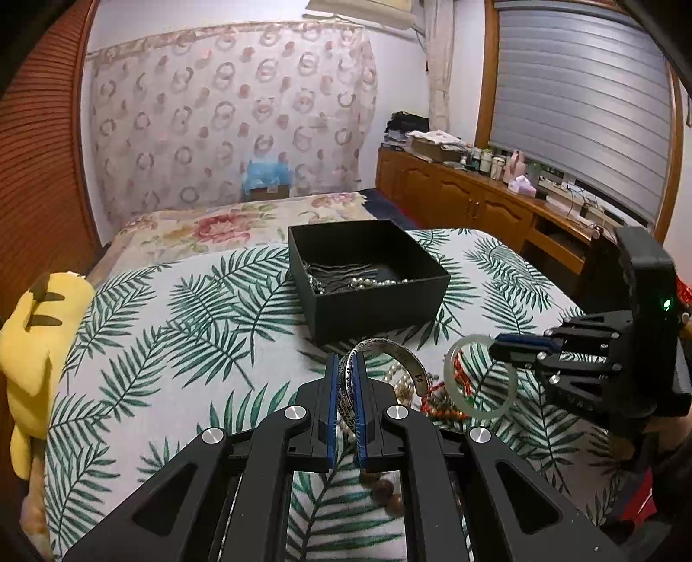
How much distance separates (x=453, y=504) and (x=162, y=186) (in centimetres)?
221.1

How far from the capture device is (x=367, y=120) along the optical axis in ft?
6.125

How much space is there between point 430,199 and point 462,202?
0.982 ft

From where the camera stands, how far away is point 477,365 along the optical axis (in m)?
0.218

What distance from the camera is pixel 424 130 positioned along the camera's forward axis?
180.5 centimetres

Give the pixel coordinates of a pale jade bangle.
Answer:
[480, 381]

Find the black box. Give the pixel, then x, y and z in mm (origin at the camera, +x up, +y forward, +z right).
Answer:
[368, 276], at (21, 312, 27)

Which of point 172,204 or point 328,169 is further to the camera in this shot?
point 328,169

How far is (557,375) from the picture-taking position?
0.417 ft

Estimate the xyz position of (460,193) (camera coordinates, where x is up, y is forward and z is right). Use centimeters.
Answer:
(61.4, 143.7, 70.4)

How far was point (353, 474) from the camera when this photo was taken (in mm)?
142

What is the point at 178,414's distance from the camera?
0.514ft

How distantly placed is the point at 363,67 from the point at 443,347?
2.297 m

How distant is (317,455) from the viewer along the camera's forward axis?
6.3cm

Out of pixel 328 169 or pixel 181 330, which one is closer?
pixel 181 330

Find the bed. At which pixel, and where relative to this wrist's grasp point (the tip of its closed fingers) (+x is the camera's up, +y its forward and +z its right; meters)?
(172, 346), offset (-0.013, 0.076, -0.160)

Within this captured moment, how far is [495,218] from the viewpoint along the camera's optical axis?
1247 mm

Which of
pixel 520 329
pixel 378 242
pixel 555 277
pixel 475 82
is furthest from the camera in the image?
pixel 475 82

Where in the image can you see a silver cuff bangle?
(389, 359)

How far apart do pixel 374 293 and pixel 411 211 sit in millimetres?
1887

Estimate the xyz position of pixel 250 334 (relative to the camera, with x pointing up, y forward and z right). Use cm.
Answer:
(-3.6, 23.0, -8.6)
